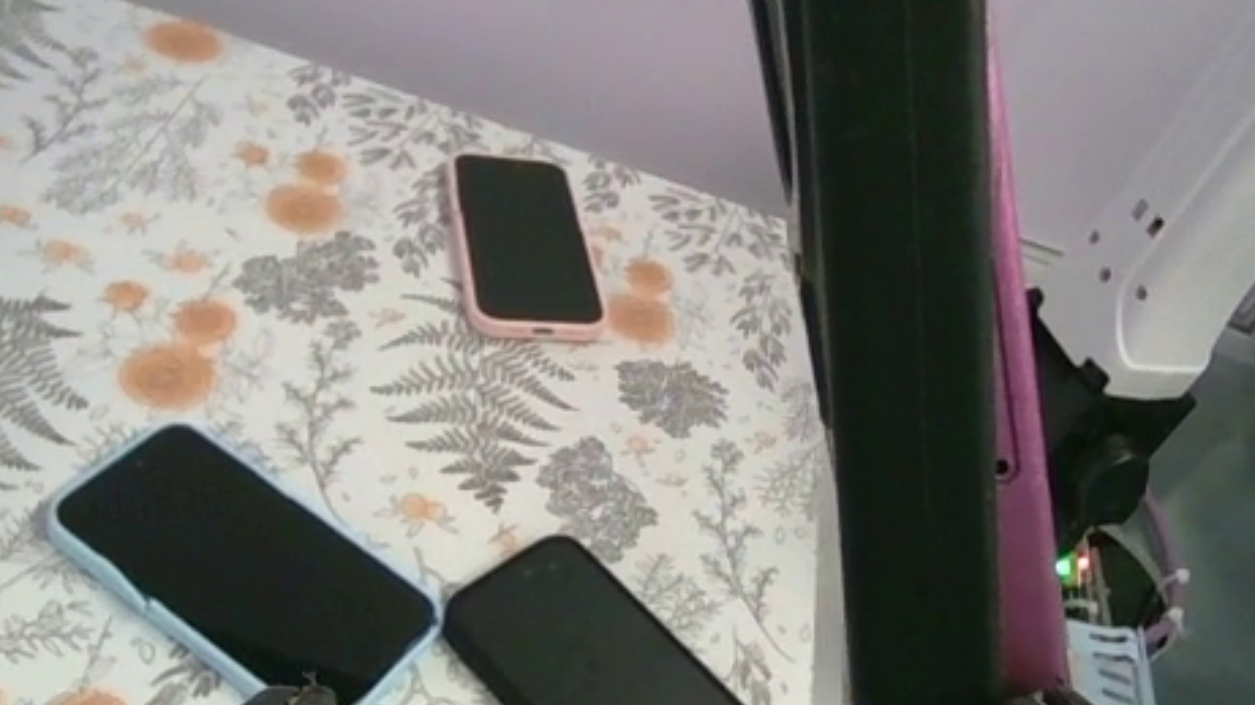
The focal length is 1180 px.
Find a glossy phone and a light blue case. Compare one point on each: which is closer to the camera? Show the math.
Glossy phone: pixel (521, 246), depth ≈ 66.8 cm
Light blue case: pixel (80, 553), depth ≈ 45.1 cm
Compare the depths: 45.1 < 66.8
Answer: light blue case
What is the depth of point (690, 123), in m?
0.823
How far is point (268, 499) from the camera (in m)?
0.488
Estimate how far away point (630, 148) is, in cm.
84.0
